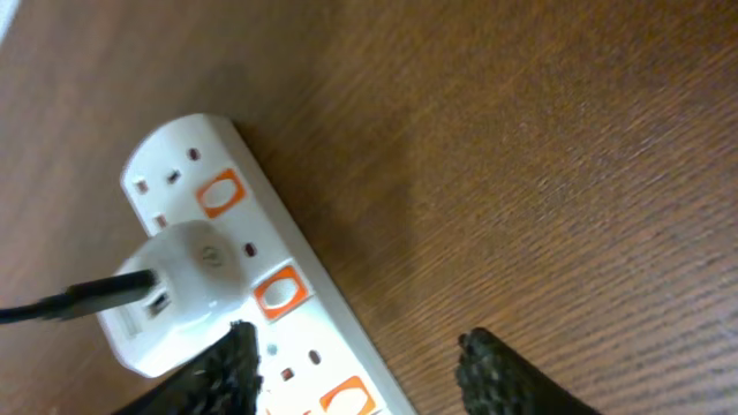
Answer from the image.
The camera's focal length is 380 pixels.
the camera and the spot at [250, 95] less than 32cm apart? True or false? True
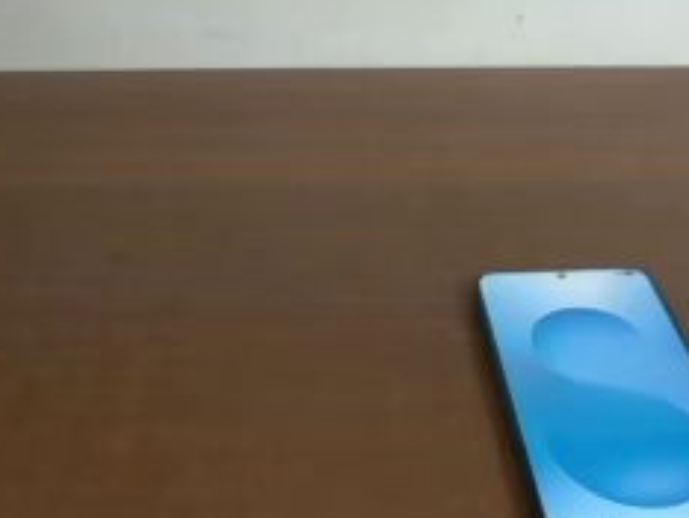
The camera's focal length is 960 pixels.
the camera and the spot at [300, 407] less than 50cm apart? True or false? True
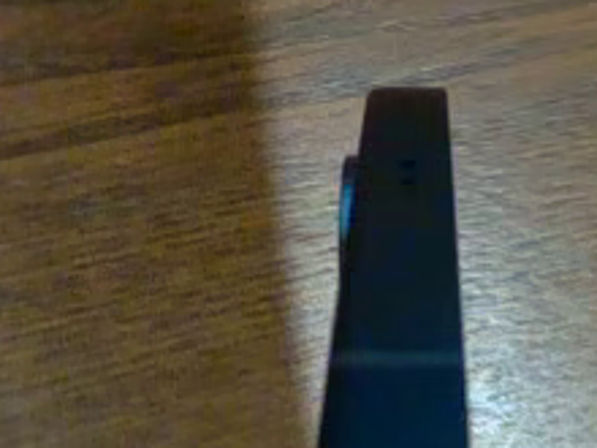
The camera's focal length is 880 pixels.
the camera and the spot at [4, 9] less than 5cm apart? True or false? False
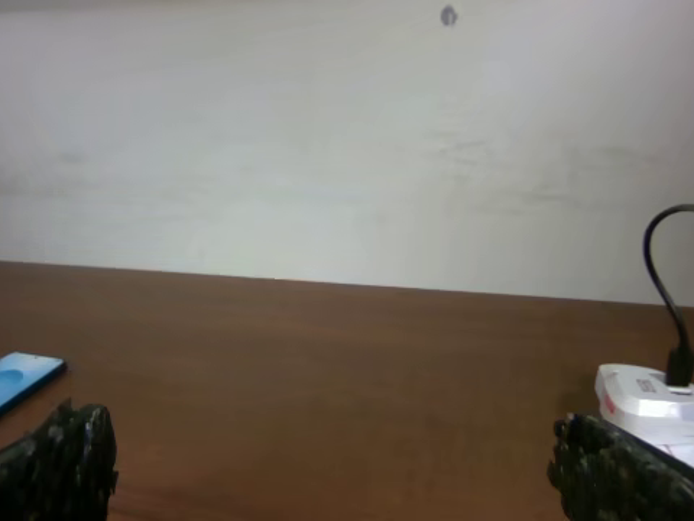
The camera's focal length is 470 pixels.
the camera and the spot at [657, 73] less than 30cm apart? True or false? False
